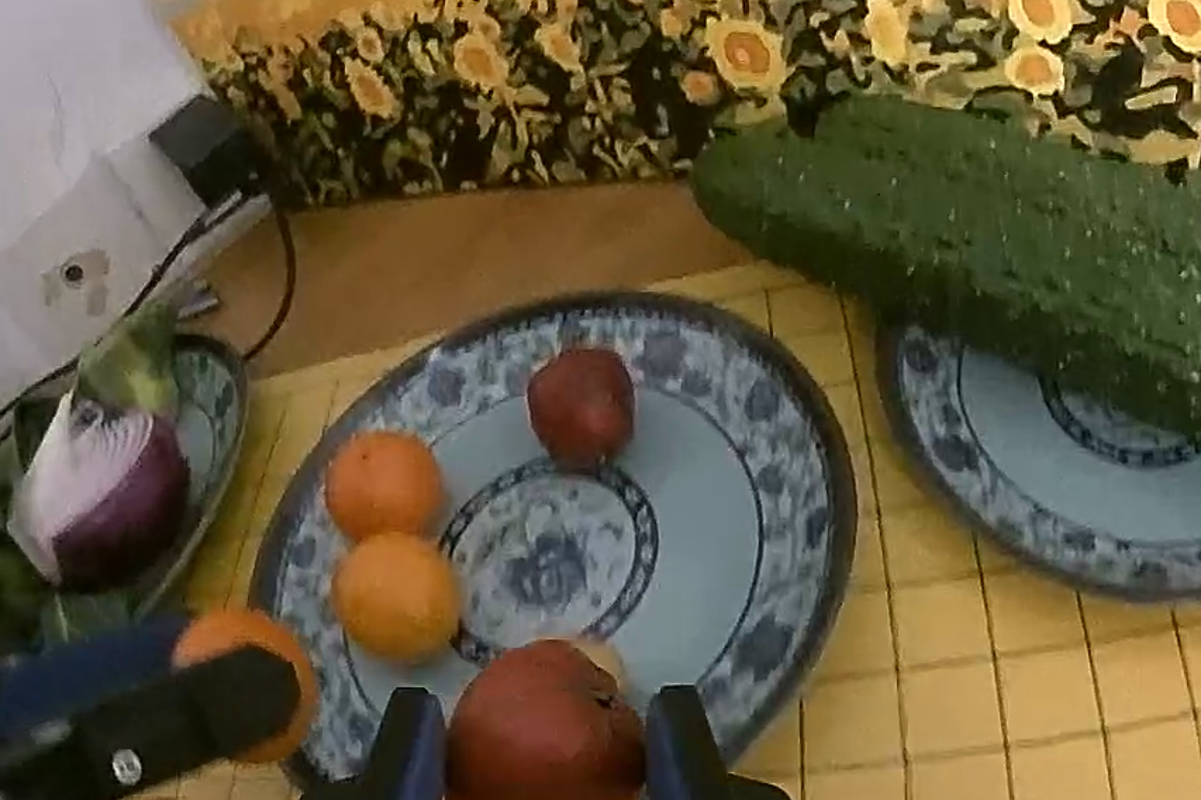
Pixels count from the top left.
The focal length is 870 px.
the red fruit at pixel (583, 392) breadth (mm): 29
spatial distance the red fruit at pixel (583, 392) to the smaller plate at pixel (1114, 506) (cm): 14
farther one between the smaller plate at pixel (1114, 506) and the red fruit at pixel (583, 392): red fruit
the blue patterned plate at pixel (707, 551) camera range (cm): 22
